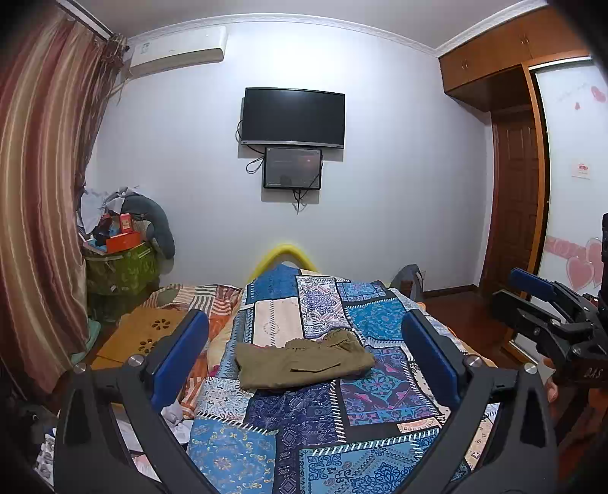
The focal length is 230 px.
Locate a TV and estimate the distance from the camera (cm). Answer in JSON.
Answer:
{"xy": [294, 117], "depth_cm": 147.8}

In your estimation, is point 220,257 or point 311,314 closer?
point 311,314

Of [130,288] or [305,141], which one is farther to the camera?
[305,141]

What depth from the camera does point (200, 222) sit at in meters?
1.62

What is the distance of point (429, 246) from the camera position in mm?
1964

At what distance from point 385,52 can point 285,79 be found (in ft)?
3.25

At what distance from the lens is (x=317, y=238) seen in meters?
1.79

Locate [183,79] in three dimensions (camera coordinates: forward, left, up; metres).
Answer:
(1.332, 0.977, 1.317)

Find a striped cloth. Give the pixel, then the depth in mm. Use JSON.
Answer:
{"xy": [212, 300], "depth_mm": 1054}

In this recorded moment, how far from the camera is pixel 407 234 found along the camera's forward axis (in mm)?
1896

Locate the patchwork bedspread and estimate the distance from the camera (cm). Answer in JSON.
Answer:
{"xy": [304, 425], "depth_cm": 32.8}

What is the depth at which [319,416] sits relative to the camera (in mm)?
352

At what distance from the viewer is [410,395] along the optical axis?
39.9 centimetres

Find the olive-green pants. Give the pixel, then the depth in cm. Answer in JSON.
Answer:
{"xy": [304, 361], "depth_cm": 52.0}

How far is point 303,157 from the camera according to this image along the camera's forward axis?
1551 mm

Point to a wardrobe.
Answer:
[572, 139]

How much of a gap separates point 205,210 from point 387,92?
1757mm

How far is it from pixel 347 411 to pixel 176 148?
1.85 m

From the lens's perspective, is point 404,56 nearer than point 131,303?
No

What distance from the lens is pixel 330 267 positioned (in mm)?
1859

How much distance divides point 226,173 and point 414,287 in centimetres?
170.2

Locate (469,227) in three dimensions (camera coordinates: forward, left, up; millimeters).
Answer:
(2002, -1718, 183)
